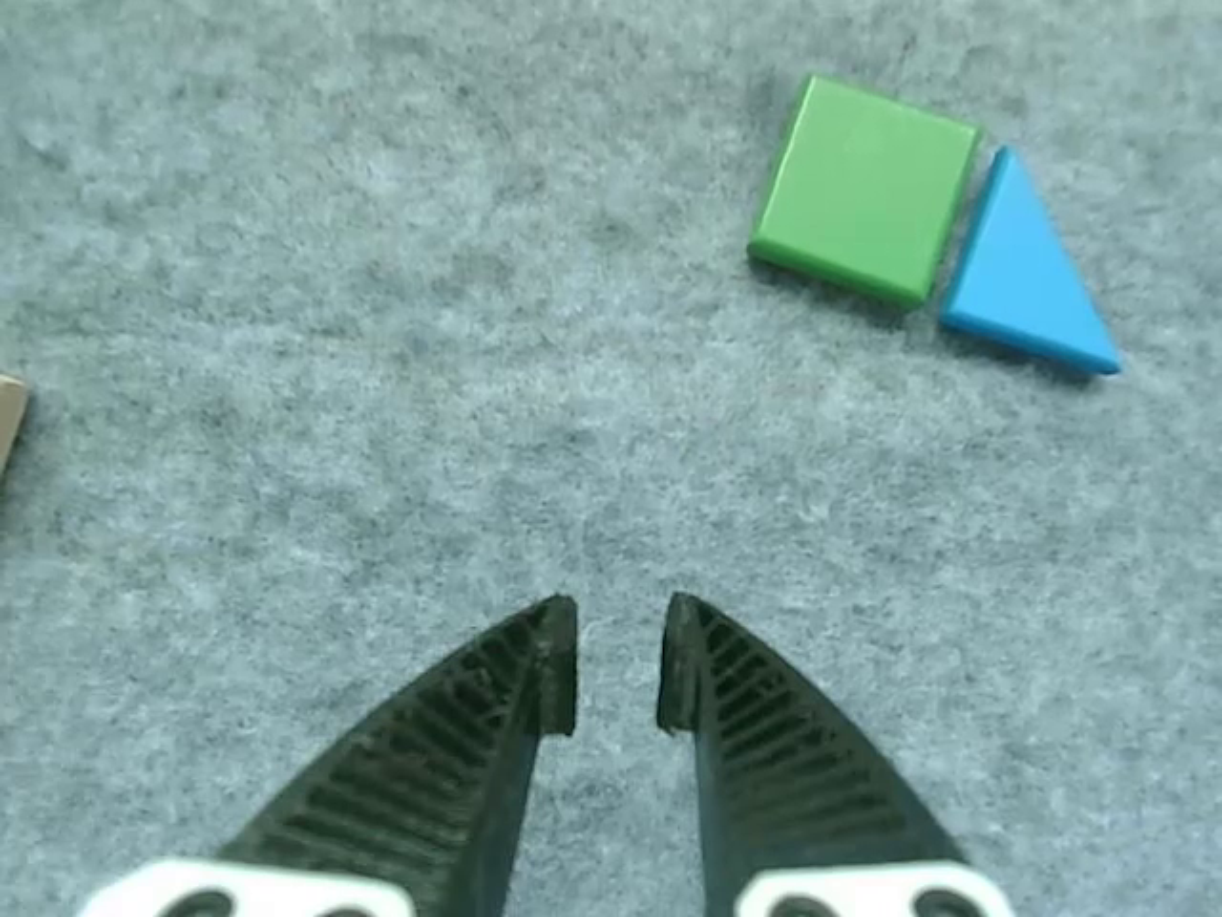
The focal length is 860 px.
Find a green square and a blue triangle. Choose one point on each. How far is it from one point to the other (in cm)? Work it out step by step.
Green square: at (871, 167), depth ~ 16.5 cm
Blue triangle: at (1020, 295), depth ~ 16.7 cm
Difference across the image ~ 3.8 cm
Depth difference = 16.7 - 16.5 = 0.2 cm
Straight-line distance = sqrt(difference across the image**2 + depth difference**2) = sqrt(3.8**2 + 0.2**2) = 3.8 cm
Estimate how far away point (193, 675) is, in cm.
16.9
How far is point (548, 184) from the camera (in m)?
0.174
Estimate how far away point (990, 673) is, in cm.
16.5
